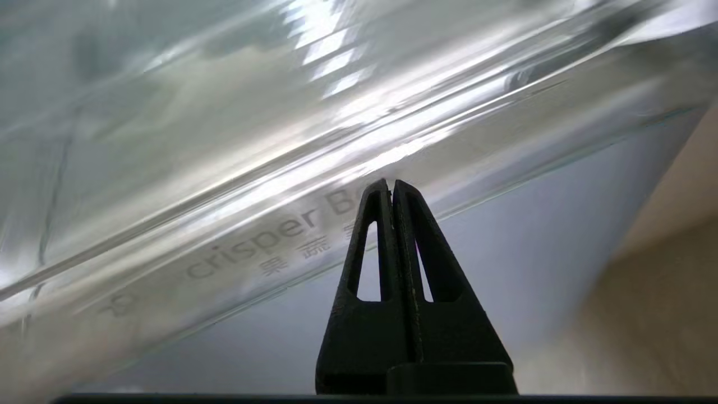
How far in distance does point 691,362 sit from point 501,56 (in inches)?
36.48

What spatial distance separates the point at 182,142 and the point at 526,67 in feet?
0.891

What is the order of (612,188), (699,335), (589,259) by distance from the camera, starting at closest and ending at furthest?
(612,188), (589,259), (699,335)

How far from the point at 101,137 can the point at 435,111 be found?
26.0 cm

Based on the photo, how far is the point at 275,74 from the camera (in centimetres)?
27.7

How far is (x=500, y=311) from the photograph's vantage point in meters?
0.553

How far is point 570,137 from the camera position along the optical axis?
280 mm

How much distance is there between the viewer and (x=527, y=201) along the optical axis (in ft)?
1.100

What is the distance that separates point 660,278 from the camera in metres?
0.885

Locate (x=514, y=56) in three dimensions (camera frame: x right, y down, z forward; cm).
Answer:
(11.8, -11.3, 27.6)

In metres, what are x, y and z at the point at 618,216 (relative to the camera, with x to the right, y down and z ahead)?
(0.316, 0.016, 0.440)

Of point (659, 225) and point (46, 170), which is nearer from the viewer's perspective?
point (46, 170)

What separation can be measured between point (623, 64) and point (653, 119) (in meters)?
0.066

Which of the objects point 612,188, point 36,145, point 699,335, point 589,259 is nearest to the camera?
point 36,145

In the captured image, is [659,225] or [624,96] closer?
[624,96]

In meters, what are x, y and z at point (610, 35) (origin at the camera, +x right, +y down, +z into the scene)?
(0.190, -0.128, 0.272)

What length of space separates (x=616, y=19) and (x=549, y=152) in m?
0.108

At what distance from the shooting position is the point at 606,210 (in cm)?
41.2

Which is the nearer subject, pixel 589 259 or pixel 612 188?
pixel 612 188

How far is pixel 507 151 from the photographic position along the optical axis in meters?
0.272

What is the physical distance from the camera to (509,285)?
48.1 centimetres

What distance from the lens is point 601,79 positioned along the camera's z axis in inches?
10.58

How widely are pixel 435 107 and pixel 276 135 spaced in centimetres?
12.4
